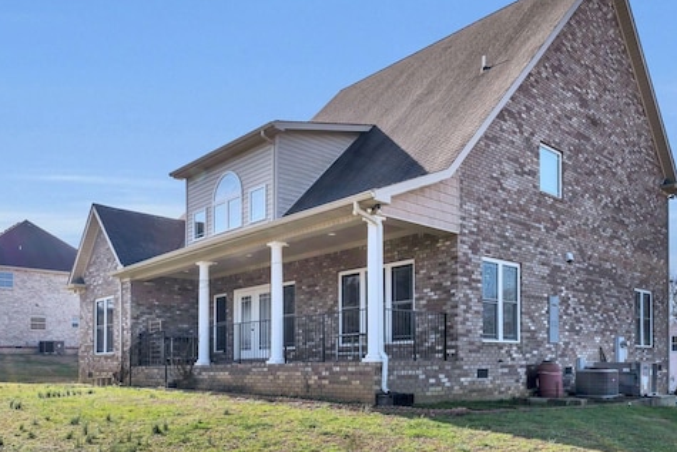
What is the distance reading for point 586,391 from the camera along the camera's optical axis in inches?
626

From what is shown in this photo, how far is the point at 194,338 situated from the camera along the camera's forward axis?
21.8 m

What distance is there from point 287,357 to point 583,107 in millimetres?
9303

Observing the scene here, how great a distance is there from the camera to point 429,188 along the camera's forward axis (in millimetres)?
13739

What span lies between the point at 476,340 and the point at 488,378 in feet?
2.64

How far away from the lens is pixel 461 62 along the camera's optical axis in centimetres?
1871

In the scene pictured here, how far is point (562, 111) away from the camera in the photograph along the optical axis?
1733cm

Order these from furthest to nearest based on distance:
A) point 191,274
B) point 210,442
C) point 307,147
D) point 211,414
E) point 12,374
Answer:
point 12,374
point 191,274
point 307,147
point 211,414
point 210,442

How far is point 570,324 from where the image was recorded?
17.0 metres

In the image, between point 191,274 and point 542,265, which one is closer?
point 542,265

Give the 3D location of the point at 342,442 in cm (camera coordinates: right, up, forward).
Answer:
(5, -246, 868)

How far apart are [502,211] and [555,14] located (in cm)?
503

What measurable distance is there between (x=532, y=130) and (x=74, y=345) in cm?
3449

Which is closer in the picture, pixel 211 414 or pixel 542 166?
pixel 211 414

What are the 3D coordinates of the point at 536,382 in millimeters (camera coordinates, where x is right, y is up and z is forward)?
(4042, -3199, 15656)

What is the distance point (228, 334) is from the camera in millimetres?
21209

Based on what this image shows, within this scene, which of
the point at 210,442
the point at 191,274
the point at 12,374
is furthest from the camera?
the point at 12,374

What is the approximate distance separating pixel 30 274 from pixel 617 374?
35.5m

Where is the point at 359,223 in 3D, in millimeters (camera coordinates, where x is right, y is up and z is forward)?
(384, 51, 13815)

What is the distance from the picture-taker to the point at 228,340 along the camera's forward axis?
21.2 m

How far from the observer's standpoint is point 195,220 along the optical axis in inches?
809

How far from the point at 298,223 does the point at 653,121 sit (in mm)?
11545

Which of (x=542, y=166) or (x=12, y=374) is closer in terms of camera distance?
(x=542, y=166)
